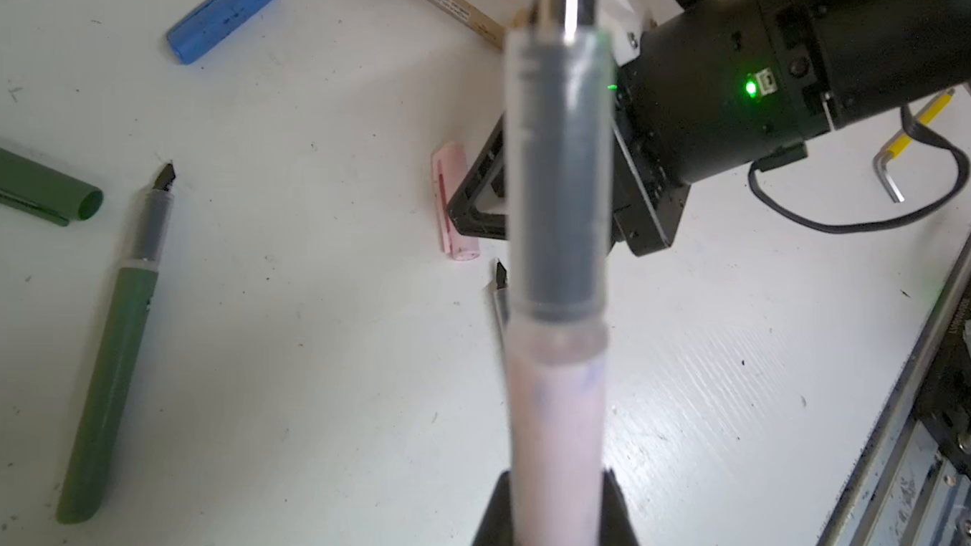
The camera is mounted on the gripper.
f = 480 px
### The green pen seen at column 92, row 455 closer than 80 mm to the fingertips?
nope

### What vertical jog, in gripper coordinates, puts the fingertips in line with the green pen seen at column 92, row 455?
49 mm down

